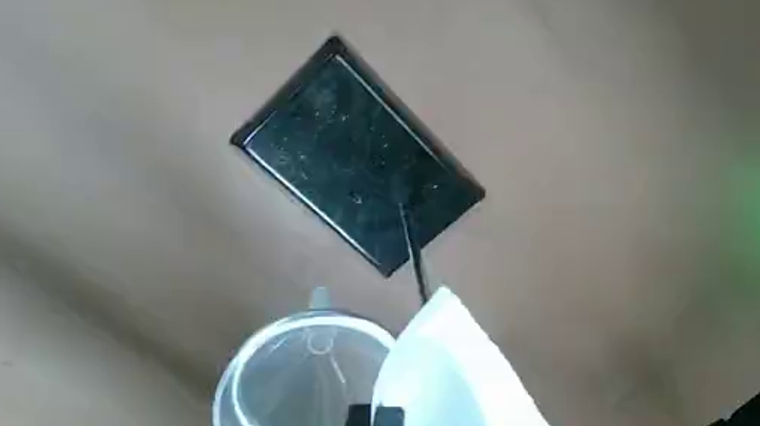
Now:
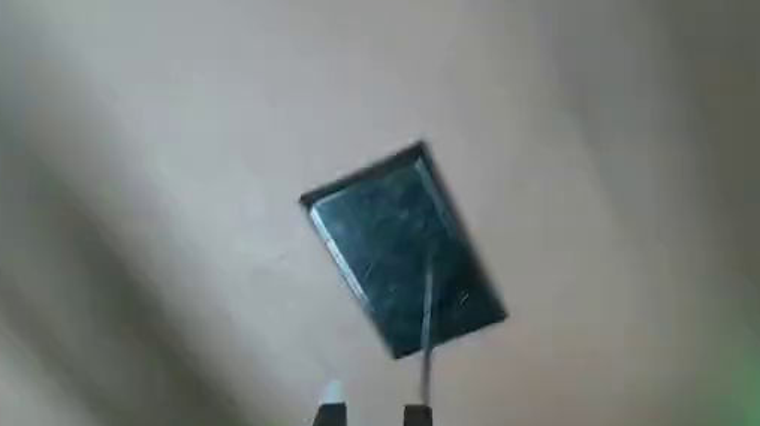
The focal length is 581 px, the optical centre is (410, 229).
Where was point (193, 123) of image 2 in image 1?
[89, 97]
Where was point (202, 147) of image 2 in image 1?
[109, 119]
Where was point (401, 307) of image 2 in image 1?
[375, 217]
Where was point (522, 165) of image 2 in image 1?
[445, 25]
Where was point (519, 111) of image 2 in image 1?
out of view
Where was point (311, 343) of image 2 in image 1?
[299, 286]
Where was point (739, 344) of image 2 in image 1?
[722, 142]
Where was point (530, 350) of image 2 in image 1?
[518, 219]
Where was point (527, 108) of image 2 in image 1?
out of view
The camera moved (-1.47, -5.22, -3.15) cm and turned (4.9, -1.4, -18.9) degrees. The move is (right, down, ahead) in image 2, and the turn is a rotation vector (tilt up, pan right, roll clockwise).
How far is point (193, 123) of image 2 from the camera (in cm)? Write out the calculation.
In image 1: (89, 97)
Lens distortion: small
Without the rotation = (89, 97) rotated by (-4.9, 1.4, 18.9) degrees = (164, 58)
Shift in y = 58 - 123 = -65 px
Pixels from centre = 58 - 229 = -171 px
Depth = (focal length · move down - pixels from centre · move ahead) / shift = (581 · (-5.22) - (-171) · (-3.15)) / (-65) = (-3032.82 - 538.65) / (-65) = -3571.47 / (-65) = 54.9 cm
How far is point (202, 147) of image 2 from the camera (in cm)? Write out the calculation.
In image 1: (109, 119)
Lens distortion: small
Without the rotation = (109, 119) rotated by (-4.9, 1.4, 18.9) degrees = (174, 84)
Shift in y = 84 - 147 = -63 px
Pixels from centre = 84 - 229 = -145 px
Depth = (focal length · move down - pixels from centre · move ahead) / shift = (581 · (-5.22) - (-145) · (-3.15)) / (-63) = (-3032.82 - 456.75) / (-63) = -3489.57 / (-63) = 55.4 cm
